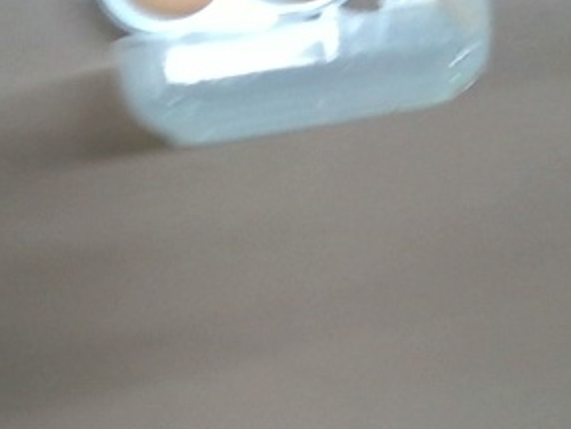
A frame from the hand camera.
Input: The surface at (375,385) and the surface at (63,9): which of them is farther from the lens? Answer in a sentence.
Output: Of the surface at (375,385) and the surface at (63,9), the one farther from the camera is the surface at (375,385).
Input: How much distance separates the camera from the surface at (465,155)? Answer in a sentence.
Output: The range from the camera to the surface at (465,155) is 35.9 cm.
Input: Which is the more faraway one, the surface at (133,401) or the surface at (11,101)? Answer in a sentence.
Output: Between the surface at (133,401) and the surface at (11,101), the one lying at greater depth is the surface at (133,401).
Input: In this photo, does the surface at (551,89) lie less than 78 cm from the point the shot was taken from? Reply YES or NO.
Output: YES
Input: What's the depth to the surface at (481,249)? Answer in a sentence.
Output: The surface at (481,249) appears at a camera distance of 37.5 cm.
